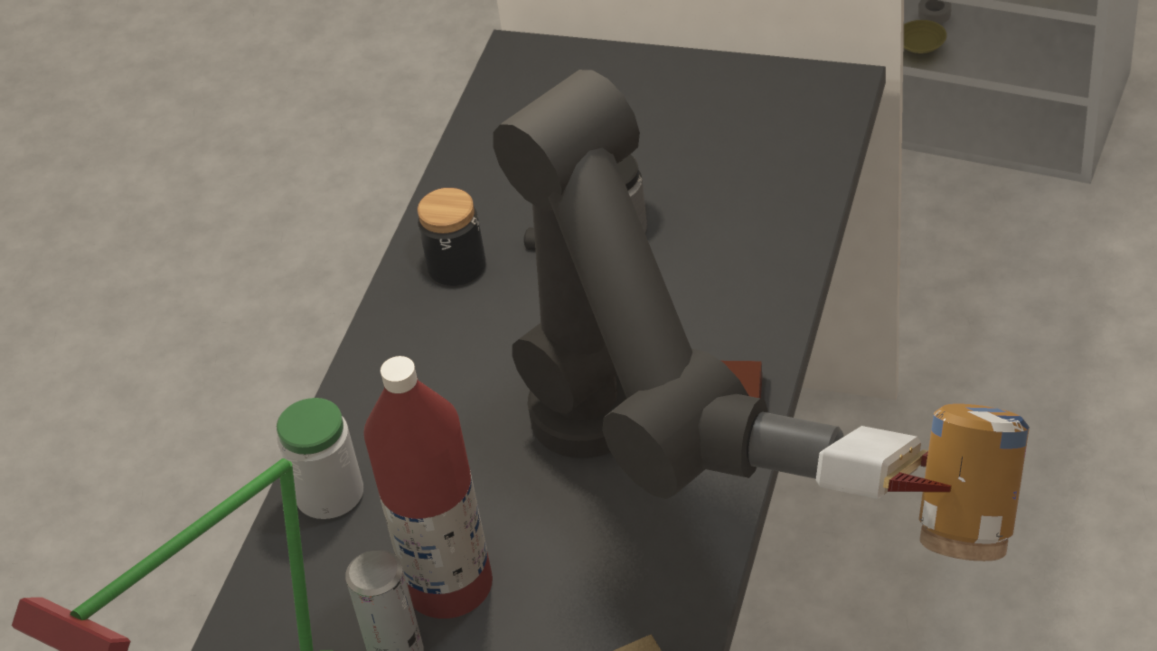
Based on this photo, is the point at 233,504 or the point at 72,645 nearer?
the point at 72,645

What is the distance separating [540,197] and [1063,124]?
1.763m

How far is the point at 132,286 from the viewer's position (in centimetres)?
337.5

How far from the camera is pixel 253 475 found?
10.031 feet

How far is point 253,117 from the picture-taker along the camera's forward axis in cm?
365.2

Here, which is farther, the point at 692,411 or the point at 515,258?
the point at 515,258

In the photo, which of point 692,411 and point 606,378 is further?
point 606,378

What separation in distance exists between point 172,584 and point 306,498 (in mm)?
918

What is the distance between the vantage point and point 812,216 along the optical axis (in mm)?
2352

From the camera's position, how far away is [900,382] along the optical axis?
10.029ft

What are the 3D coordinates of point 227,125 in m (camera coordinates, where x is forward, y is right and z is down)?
(3.645, -0.624, -0.356)

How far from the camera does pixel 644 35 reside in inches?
104.98

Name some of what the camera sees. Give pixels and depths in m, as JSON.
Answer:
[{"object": "jar", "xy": [976, 480], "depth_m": 1.658}, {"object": "can", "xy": [382, 602], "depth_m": 1.879}]

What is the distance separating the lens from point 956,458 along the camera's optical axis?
1662 millimetres

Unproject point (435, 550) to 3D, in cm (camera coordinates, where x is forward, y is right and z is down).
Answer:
(192.9, -13.5, 21.1)

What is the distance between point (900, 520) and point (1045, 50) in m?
0.876

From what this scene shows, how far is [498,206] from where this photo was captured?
2.418 m

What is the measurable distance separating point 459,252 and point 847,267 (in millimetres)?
768
